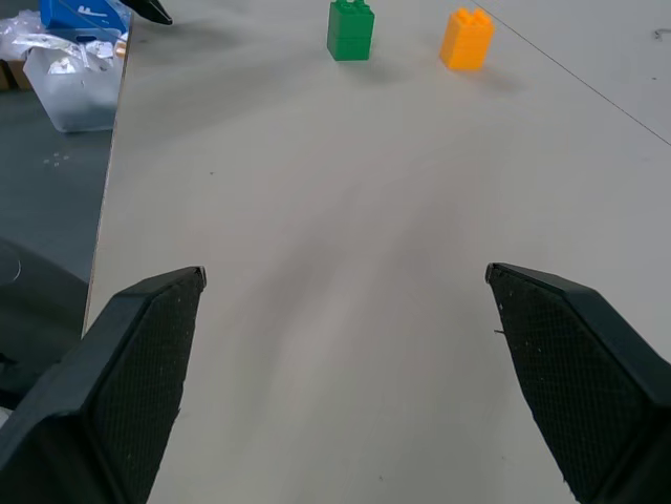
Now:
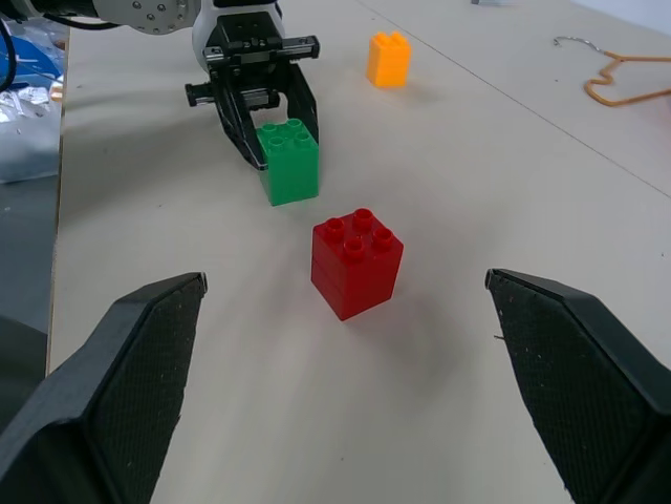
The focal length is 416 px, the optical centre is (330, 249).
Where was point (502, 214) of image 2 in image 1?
[578, 223]
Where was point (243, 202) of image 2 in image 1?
[297, 177]
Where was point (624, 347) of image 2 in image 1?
on the gripper
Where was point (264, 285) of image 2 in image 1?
[312, 269]
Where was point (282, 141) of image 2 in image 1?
moved
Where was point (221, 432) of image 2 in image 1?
[252, 422]
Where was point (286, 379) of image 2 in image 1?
[326, 375]
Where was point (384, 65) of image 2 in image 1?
[461, 45]
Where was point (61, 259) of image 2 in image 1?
[108, 217]
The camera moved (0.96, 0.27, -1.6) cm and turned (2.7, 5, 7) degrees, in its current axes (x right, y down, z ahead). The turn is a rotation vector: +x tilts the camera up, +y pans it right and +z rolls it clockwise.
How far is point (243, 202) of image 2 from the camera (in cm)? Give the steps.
Match in image 1: (297, 177)
Lens distortion: small
Without the rotation = (297, 177) rotated by (-2.7, -5, -7) degrees = (253, 203)
Parallax in x = 253 - 243 = 10 px
Pixels from centre = 253 - 330 = -77 px
Depth = (focal length * move right - pixels from centre * move ahead) / parallax = (416 * 0.96 - (-77) * (-1.6)) / 10 = (399.36 - 123.2) / 10 = 276.16 / 10 = 27.6 cm
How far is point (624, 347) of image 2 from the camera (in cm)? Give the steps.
Match in image 1: it moves with the camera, so can't triangulate
Depth by eye ~ 6.5 cm
